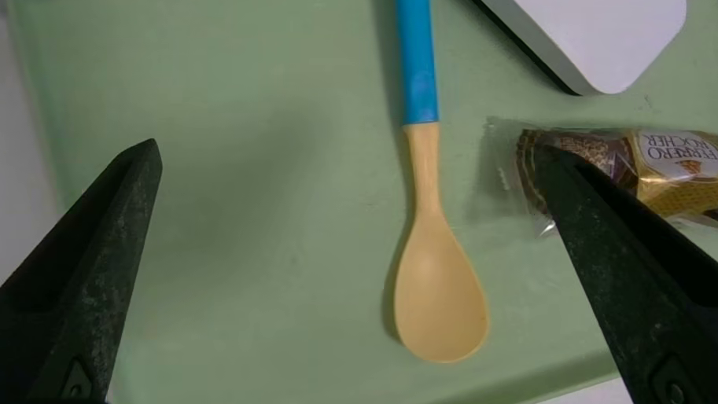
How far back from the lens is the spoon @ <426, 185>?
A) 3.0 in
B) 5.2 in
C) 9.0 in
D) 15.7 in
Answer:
C
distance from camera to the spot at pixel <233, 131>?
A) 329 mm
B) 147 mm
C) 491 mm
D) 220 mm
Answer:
D
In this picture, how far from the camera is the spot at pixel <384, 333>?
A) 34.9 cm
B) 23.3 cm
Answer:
B
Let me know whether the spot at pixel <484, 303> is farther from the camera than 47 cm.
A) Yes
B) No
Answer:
B
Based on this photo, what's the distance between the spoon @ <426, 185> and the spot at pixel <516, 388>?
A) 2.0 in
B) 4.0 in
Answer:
B
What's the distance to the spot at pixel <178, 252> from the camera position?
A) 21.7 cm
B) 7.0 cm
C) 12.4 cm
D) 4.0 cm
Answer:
A
